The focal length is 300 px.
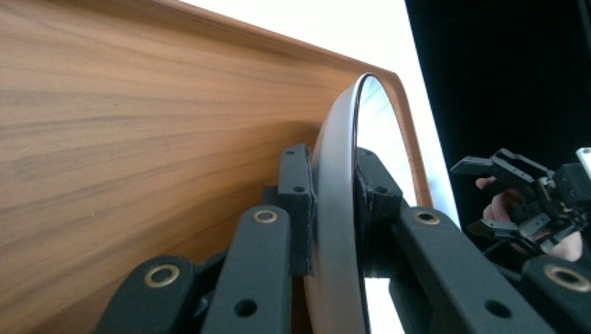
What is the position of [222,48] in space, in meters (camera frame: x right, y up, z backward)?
(-0.030, 0.049, -0.124)

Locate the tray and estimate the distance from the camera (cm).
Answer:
(140, 105), 9.2 cm

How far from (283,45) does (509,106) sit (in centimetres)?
76.7

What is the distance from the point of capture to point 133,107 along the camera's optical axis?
0.298 feet

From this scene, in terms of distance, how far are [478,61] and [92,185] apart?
869 mm

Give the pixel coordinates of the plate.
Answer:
[338, 139]

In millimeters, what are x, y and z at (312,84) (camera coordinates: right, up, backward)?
(11, 50, -184)

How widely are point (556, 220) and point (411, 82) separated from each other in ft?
0.79

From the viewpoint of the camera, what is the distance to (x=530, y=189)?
0.34 metres

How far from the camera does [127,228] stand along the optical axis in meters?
0.08

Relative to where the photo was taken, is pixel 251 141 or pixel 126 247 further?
pixel 251 141

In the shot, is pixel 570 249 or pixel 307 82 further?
pixel 570 249

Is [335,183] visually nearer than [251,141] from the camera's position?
Yes

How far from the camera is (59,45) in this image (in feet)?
0.25

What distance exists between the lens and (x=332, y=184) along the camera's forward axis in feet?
0.29

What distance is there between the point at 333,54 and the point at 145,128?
139 mm

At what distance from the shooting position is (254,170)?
129 mm

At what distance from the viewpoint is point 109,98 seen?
8.5 cm

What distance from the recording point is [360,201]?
0.273 ft
